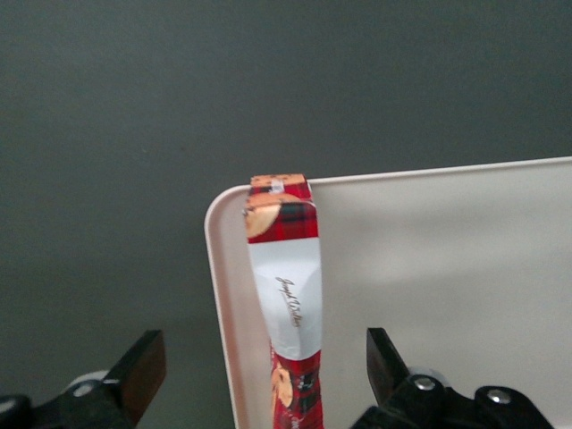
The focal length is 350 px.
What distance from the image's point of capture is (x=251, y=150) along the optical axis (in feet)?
0.83

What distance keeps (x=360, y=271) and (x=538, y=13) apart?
0.22 m

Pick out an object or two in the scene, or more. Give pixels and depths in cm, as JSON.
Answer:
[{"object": "long dark-red cardboard cookie box", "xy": [289, 312], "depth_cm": 17.7}]

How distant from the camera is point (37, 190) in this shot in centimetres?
25.8

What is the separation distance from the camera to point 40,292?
0.28m

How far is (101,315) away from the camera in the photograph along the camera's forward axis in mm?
282

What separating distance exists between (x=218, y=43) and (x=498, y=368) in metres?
0.34

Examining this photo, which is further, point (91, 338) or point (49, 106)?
point (91, 338)

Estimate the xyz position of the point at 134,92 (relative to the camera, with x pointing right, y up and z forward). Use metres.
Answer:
(-0.109, 0.089, 0.243)

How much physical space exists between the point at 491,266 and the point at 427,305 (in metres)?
0.06

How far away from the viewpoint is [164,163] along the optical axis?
0.26 m

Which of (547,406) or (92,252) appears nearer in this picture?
(92,252)

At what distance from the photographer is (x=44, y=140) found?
0.819 ft

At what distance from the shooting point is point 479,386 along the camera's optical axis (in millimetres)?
301

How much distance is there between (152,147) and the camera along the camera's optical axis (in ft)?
0.83

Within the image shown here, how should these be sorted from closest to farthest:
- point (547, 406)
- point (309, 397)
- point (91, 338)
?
point (309, 397) → point (91, 338) → point (547, 406)

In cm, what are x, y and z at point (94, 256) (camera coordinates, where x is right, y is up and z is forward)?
(-15.2, -2.9, 27.0)

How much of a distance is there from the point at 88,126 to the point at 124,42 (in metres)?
0.06
